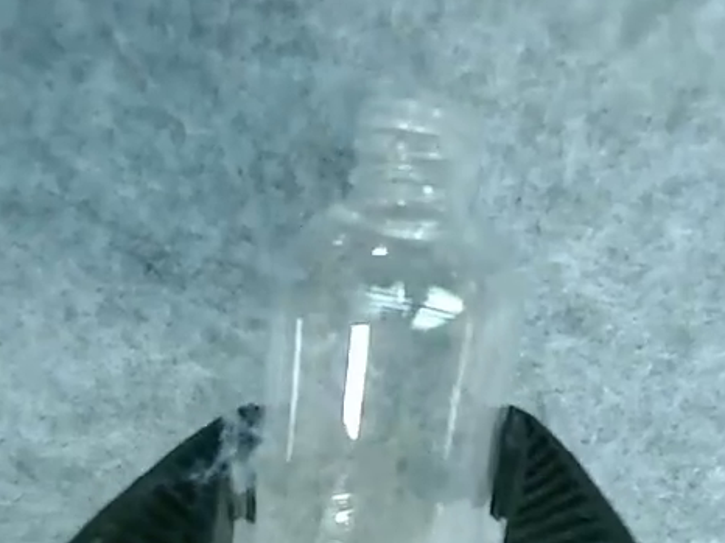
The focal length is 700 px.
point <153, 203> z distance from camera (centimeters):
12
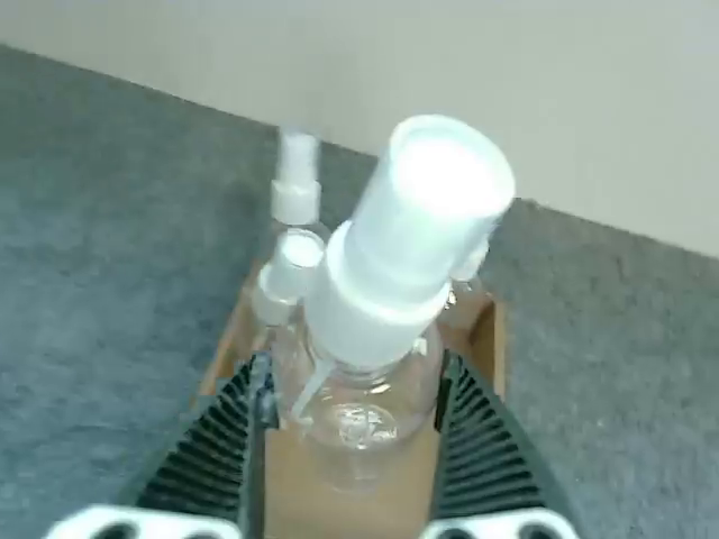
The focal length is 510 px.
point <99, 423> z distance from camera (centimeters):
28
